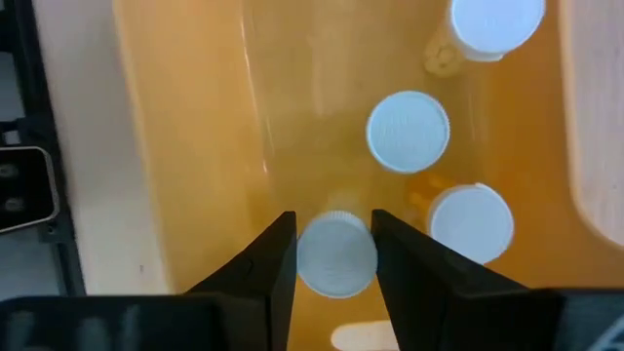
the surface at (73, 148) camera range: 0.192 m
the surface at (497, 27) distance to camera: 0.094 m
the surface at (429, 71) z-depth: 0.155 m
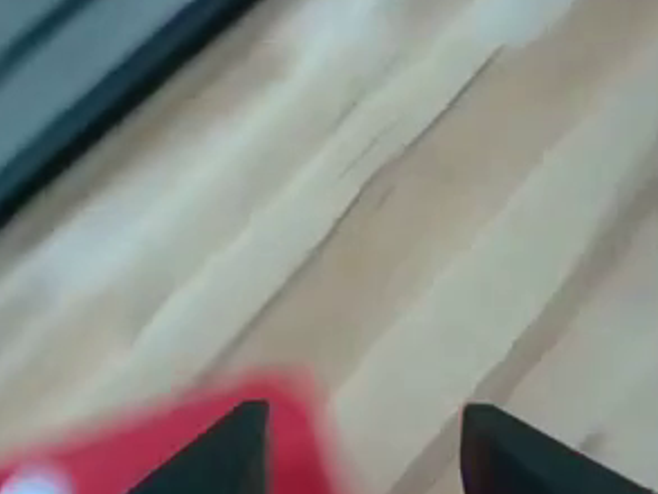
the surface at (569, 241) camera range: 0.324 m
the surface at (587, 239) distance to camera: 0.324 m
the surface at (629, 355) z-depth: 0.296 m
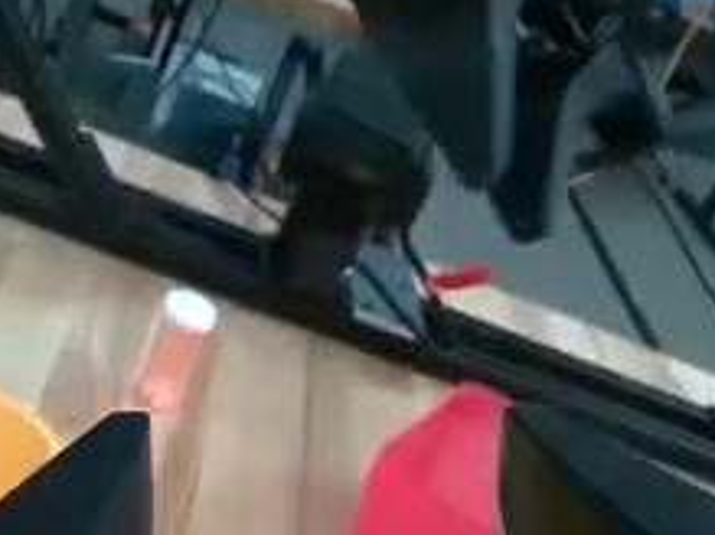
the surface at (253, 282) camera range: 0.677 m
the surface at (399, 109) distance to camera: 0.638 m
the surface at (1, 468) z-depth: 0.371 m
